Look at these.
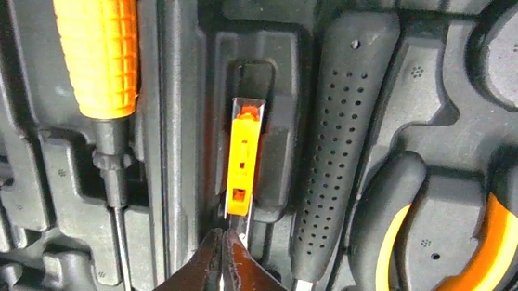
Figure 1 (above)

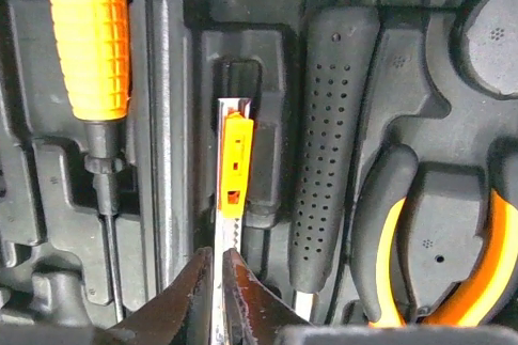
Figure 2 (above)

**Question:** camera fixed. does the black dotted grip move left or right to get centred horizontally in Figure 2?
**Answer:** Left.

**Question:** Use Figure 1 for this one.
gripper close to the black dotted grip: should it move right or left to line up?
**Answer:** Right.

